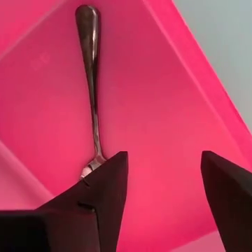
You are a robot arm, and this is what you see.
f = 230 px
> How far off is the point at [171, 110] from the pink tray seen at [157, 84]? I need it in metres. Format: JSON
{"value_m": 0.023}
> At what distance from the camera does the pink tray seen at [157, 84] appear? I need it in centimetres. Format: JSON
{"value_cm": 16.6}
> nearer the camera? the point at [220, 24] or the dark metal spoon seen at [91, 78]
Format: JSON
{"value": "point at [220, 24]"}
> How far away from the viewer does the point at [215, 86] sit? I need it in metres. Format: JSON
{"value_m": 0.160}
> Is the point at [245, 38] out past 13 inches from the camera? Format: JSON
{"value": false}
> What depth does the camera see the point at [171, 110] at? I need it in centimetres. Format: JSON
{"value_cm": 17.1}
